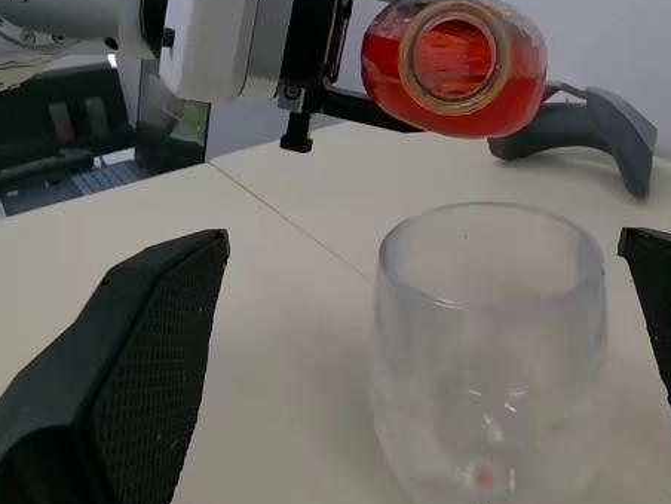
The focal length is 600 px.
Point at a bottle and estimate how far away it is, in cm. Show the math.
Location: (452, 58)
Opposite edges: (362, 64), (545, 64)
Size in the image = 545 − 362 = 183 px
Actual size ≈ 6.2 cm
Depth = focal length × actual size ÷ size in the image = 600 × 6.2 ÷ 183 = 20.3 cm
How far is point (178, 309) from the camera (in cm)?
7.9
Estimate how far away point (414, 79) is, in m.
0.191
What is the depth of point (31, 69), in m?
0.257
